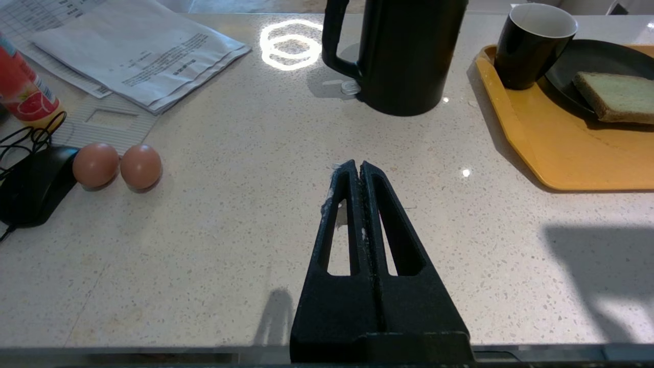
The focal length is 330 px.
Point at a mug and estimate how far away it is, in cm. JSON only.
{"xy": [534, 43], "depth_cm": 44.8}
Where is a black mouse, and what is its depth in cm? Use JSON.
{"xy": [31, 186], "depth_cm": 38.2}
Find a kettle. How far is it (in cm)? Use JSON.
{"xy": [408, 56], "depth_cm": 41.5}
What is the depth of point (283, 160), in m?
0.438
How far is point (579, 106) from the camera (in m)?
0.498
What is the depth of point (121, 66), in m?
0.534
